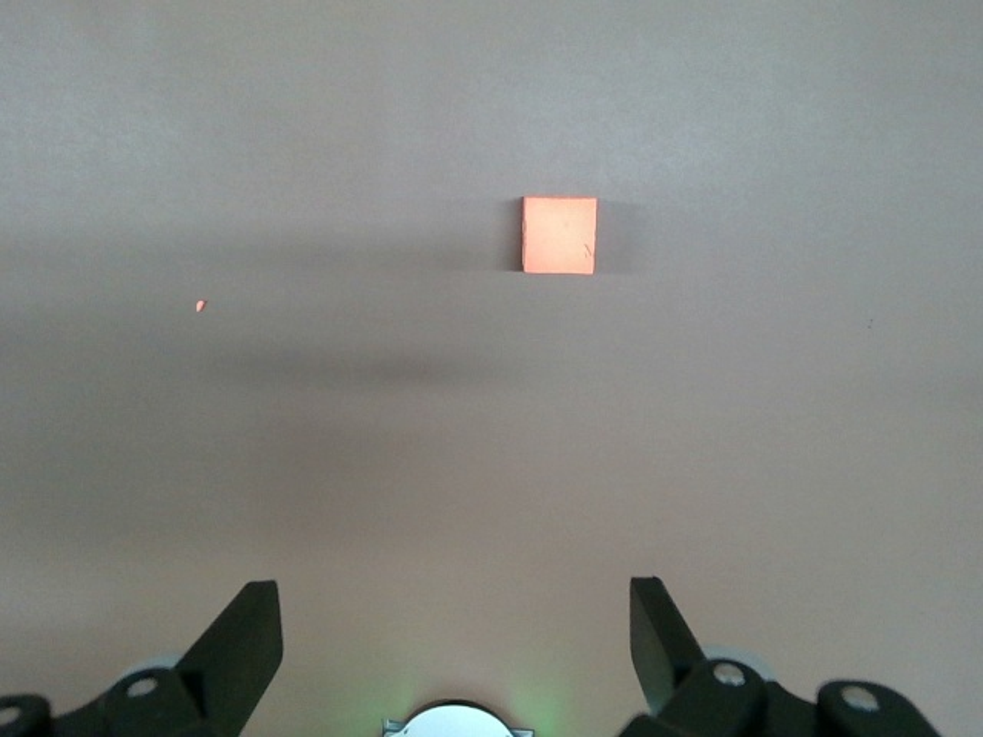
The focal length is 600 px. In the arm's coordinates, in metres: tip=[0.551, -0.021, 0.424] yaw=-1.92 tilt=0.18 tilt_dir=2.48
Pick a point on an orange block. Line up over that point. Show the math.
Orange block: pixel (558, 223)
Going straight down, the gripper lands at: (503, 308)
Error right in the image ≈ 0.048 m
Error up in the image ≈ 0.081 m
Image right, in the arm's axes = (cos(yaw), sin(yaw)) = (cos(-1.92), sin(-1.92)) = (-0.342, -0.940)
Image up, in the arm's axes = (-sin(yaw), cos(yaw)) = (0.940, -0.342)
Move = error right × image right + error up × image up = 0.048 × (-0.342, -0.940) + 0.081 × (0.940, -0.342) = (0.060, -0.073) m
Goal = tip + move = (0.551, -0.021) + (0.060, -0.073) = (0.611, -0.094) m
Distance to move = √(0.060² + (-0.073)²) = 0.094 m
Already lined up (within 0.02 m)? 0.094 ≥ 0.02, so no
